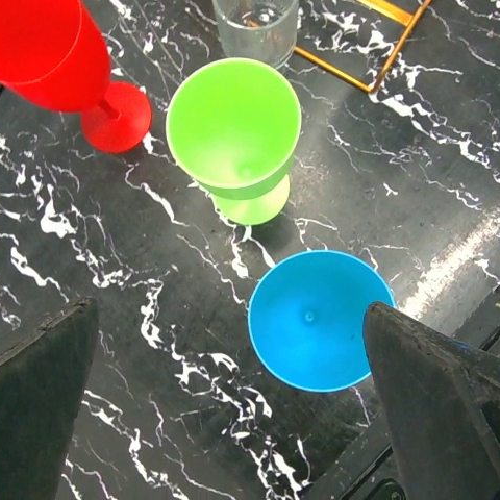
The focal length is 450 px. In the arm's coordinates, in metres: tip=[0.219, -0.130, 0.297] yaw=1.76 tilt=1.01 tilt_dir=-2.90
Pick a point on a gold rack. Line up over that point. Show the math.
Gold rack: at (333, 70)
Spot straight below the gripper: (247, 309)
Gap right in the picture ≈ 0.078 m
Gap up in the picture ≈ 0.236 m
Picture right, in the arm's axes = (cos(yaw), sin(yaw)) = (cos(1.76), sin(1.76)) = (-0.188, 0.982)
Picture up, in the arm's axes = (-sin(yaw), cos(yaw)) = (-0.982, -0.188)
Move = gap right × picture right + gap up × picture up = 0.078 × (-0.188, 0.982) + 0.236 × (-0.982, -0.188) = (-0.246, 0.032) m
Goal = tip + move = (0.219, -0.130) + (-0.246, 0.032) = (-0.027, -0.098) m
Distance to move = √((-0.246)² + 0.032²) = 0.248 m
Lined up already (within 0.02 m)? 0.248 ≥ 0.02, so no
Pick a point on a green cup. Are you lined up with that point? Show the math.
Green cup: at (232, 114)
Spot straight below the gripper: (247, 309)
Gap right in the picture ≈ -0.012 m
Gap up in the picture ≈ 0.139 m
Picture right, in the arm's axes = (cos(yaw), sin(yaw)) = (cos(1.76), sin(1.76)) = (-0.188, 0.982)
Picture up, in the arm's axes = (-sin(yaw), cos(yaw)) = (-0.982, -0.188)
Move = gap right × picture right + gap up × picture up = -0.012 × (-0.188, 0.982) + 0.139 × (-0.982, -0.188) = (-0.134, -0.038) m
Goal = tip + move = (0.219, -0.130) + (-0.134, -0.038) = (0.085, -0.168) m
Distance to move = √((-0.134)² + (-0.038)²) = 0.139 m
Lined up (within 0.02 m)? 0.139 ≥ 0.02, so no
